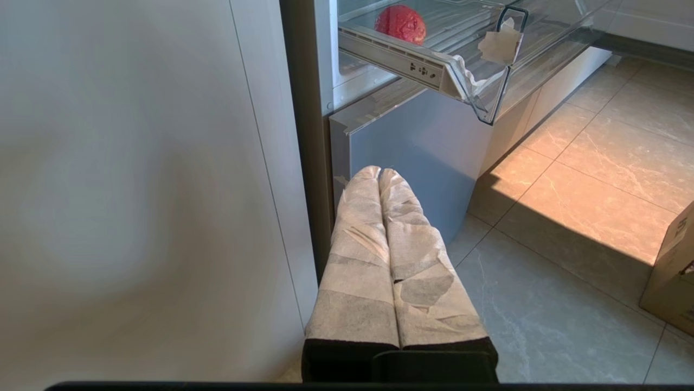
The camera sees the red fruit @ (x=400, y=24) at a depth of 0.515 m.
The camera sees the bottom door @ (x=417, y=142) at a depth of 0.696 m.
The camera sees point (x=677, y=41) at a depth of 0.623 m.
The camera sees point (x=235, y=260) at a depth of 0.605 m.
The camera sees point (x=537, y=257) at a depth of 1.276 m.
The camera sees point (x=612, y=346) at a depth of 1.050 m.
